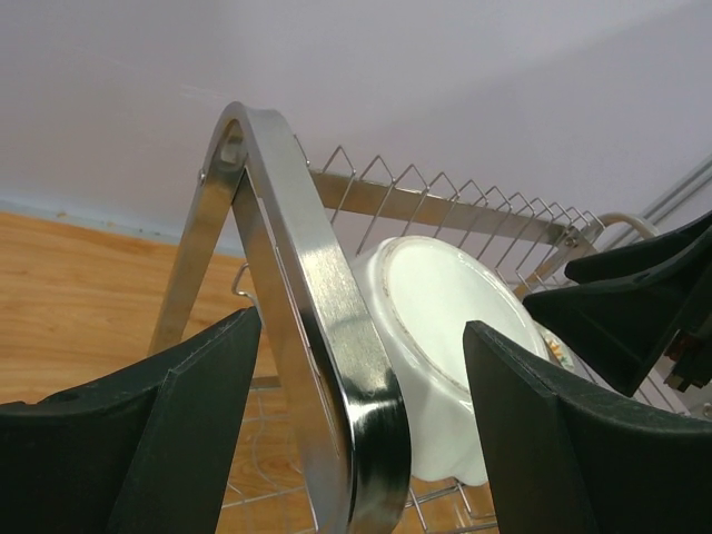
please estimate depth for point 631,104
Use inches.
Roughly 26.4 in.
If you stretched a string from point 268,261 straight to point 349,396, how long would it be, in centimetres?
Roughly 10.9 cm.
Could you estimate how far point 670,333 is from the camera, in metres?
Roughly 0.206 m.
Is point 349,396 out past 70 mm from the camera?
Yes.
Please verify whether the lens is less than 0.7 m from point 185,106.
Yes.
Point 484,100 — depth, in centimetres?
Roughly 61.8 cm.
